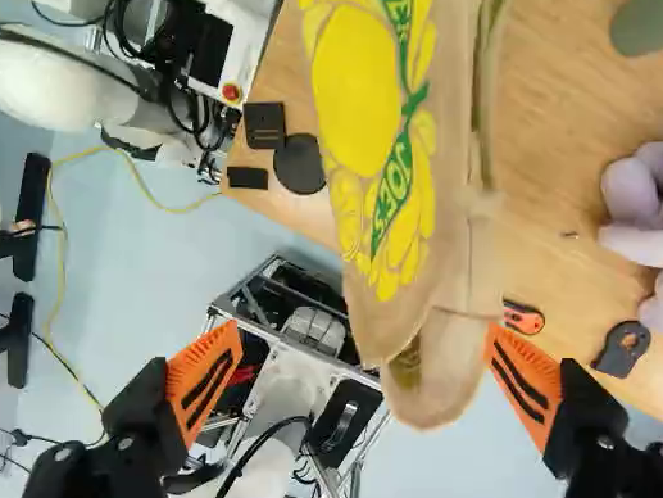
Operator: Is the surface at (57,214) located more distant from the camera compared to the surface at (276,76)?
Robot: Yes
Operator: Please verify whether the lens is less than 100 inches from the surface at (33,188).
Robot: Yes
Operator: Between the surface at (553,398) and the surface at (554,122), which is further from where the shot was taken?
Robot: surface at (554,122)
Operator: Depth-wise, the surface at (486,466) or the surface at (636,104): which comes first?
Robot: surface at (636,104)
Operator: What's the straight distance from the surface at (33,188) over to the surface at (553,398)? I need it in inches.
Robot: 70.8
